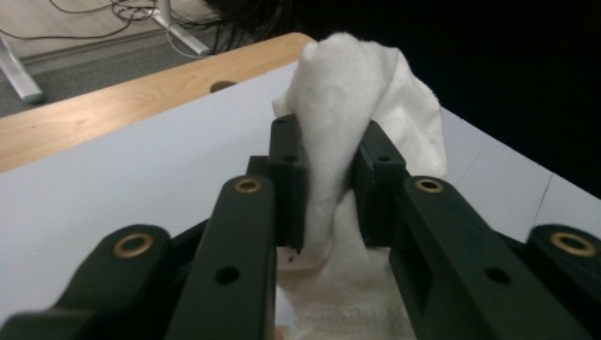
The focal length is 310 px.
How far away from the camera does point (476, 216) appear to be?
0.07 metres

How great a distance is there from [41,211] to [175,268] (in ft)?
0.84

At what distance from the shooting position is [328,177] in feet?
0.32

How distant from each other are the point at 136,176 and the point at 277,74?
25.2 cm

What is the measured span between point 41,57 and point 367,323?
1734mm

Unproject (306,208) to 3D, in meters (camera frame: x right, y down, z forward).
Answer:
(0.003, 0.013, 0.098)

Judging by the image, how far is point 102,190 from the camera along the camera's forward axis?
27.2 centimetres

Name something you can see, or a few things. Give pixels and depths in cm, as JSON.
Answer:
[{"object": "cloth", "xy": [340, 106], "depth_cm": 9.7}]

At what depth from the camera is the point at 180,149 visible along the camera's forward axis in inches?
12.66

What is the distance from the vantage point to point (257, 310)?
0.05 meters

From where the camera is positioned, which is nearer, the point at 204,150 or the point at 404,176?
the point at 404,176

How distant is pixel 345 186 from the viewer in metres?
0.10

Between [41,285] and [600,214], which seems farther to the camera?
[600,214]

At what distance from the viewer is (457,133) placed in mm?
452

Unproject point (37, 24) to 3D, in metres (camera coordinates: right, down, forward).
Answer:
(-1.237, -0.685, 1.444)

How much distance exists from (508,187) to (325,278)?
0.39 metres

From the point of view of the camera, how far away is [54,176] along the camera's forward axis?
0.27 m

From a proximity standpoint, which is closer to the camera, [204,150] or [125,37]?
[204,150]
